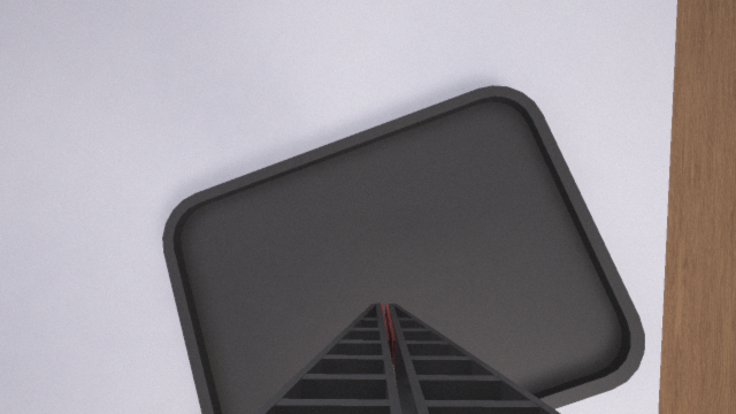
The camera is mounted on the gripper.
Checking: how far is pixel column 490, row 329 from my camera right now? Depth: 8.9 in.
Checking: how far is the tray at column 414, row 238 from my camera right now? Depth: 9.4 in.
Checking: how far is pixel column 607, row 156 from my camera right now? Depth: 9.4 in.
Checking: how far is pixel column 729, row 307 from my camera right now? Depth: 41.4 in.
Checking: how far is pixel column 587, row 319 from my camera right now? Depth: 8.7 in.
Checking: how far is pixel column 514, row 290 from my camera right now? Depth: 9.0 in.
